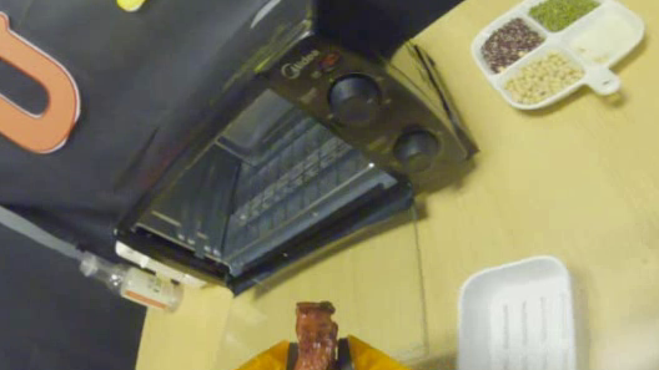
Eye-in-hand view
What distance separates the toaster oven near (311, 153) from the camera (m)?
As far as I can tell, the toaster oven near (311, 153) is 0.461 m from the camera.

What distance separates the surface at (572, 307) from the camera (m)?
As far as I can tell, the surface at (572, 307) is 0.202 m from the camera.

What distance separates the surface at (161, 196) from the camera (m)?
As far as I can tell, the surface at (161, 196) is 0.342 m from the camera.

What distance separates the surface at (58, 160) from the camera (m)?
As far as I can tell, the surface at (58, 160) is 0.715 m from the camera.

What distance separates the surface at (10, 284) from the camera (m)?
As far as I can tell, the surface at (10, 284) is 0.715 m from the camera.

